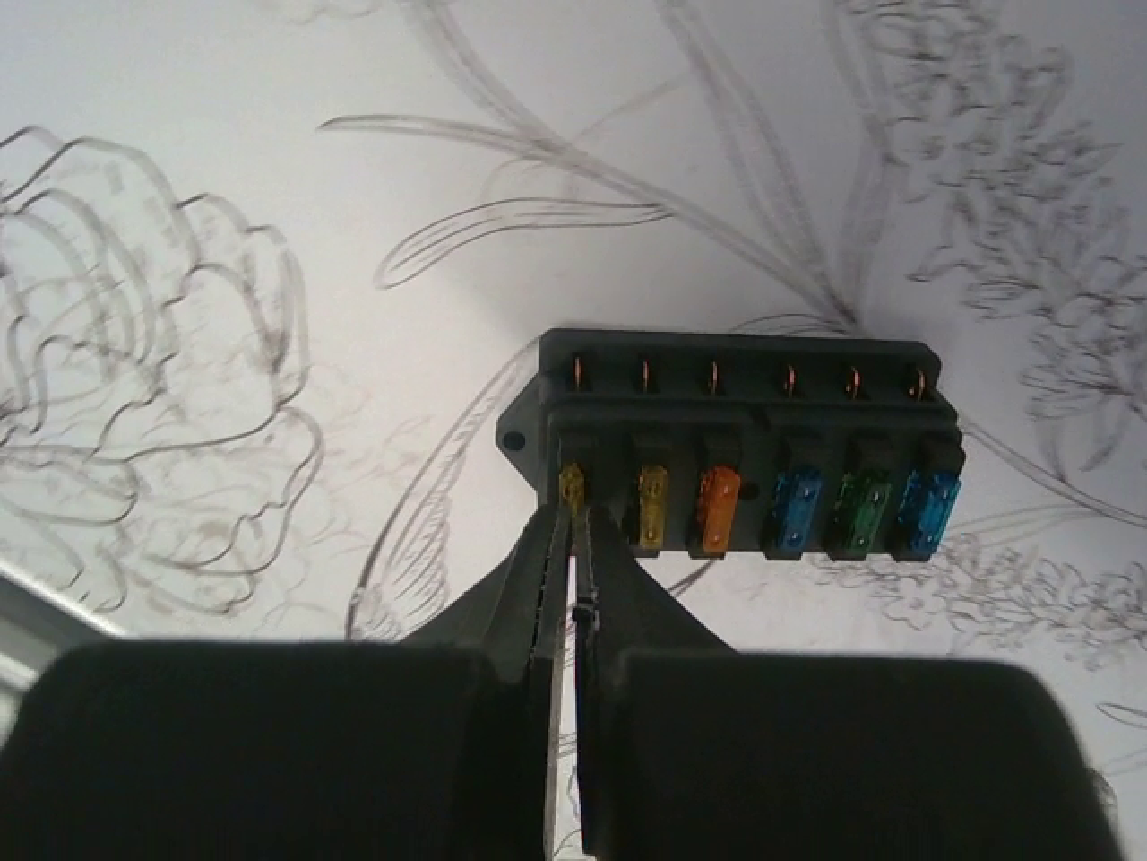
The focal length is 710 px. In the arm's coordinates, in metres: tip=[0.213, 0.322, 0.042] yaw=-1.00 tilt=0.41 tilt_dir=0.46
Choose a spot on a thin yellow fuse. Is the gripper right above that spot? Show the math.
Thin yellow fuse: pixel (655, 476)
Where the gripper would land: (551, 464)
Error right in the picture ≈ 0.021 m
Error up in the picture ≈ 0.011 m
Picture right, in the arm's axes = (cos(yaw), sin(yaw)) = (cos(-1.00), sin(-1.00)) = (0.540, -0.841)
Picture up, in the arm's axes = (-sin(yaw), cos(yaw)) = (0.841, 0.540)
Move = error right * picture right + error up * picture up = 0.021 * (0.540, -0.841) + 0.011 * (0.841, 0.540) = (0.021, -0.012) m
Target = tip + move = (0.213, 0.322) + (0.021, -0.012) = (0.234, 0.310) m
Distance to move = sqrt(0.021^2 + (-0.012)^2) = 0.024 m
Lined up (within 0.02 m)? 0.024 >= 0.02, so no
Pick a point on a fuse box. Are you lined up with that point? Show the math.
Fuse box: pixel (723, 443)
Where the gripper would land: (551, 464)
Error right in the picture ≈ 0.036 m
Error up in the picture ≈ 0.016 m
Picture right, in the arm's axes = (cos(yaw), sin(yaw)) = (cos(-1.00), sin(-1.00)) = (0.540, -0.841)
Picture up, in the arm's axes = (-sin(yaw), cos(yaw)) = (0.841, 0.540)
Move = error right * picture right + error up * picture up = 0.036 * (0.540, -0.841) + 0.016 * (0.841, 0.540) = (0.033, -0.022) m
Target = tip + move = (0.213, 0.322) + (0.033, -0.022) = (0.246, 0.300) m
Distance to move = sqrt(0.033^2 + (-0.022)^2) = 0.040 m
Lined up (within 0.02 m)? 0.040 >= 0.02, so no
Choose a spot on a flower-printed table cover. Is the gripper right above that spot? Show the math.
Flower-printed table cover: pixel (300, 225)
Where the gripper would land: (551, 464)
Error right in the picture ≈ -0.053 m
Error up in the picture ≈ 0.056 m
Picture right, in the arm's axes = (cos(yaw), sin(yaw)) = (cos(-1.00), sin(-1.00)) = (0.540, -0.841)
Picture up, in the arm's axes = (-sin(yaw), cos(yaw)) = (0.841, 0.540)
Move = error right * picture right + error up * picture up = -0.053 * (0.540, -0.841) + 0.056 * (0.841, 0.540) = (0.018, 0.075) m
Target = tip + move = (0.213, 0.322) + (0.018, 0.075) = (0.231, 0.397) m
Distance to move = sqrt(0.018^2 + 0.075^2) = 0.077 m
Lined up (within 0.02 m)? 0.077 >= 0.02, so no
